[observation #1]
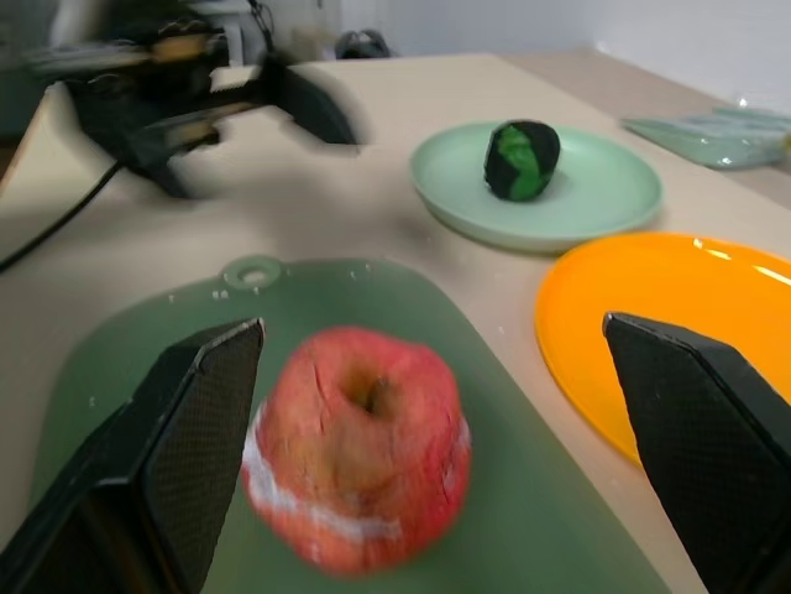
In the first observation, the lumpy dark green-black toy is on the right.
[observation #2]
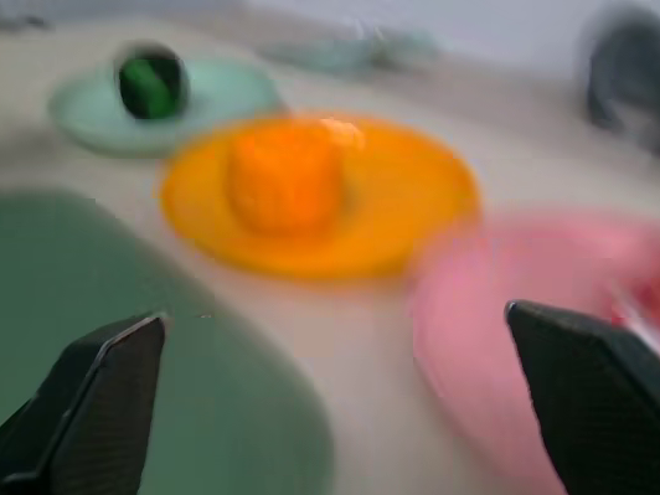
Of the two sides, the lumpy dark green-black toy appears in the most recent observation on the left.
